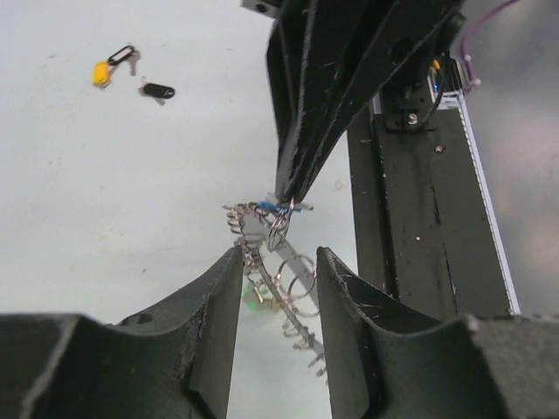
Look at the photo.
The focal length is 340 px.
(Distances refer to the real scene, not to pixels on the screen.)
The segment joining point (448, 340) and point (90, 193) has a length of 49.5 cm.
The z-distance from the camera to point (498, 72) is 50.7 cm.
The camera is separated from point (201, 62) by 53.9 cm.
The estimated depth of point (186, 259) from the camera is 40.7 cm.
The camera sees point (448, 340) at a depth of 3.8 cm.
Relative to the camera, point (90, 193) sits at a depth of 44.9 cm.
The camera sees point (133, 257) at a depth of 41.1 cm.
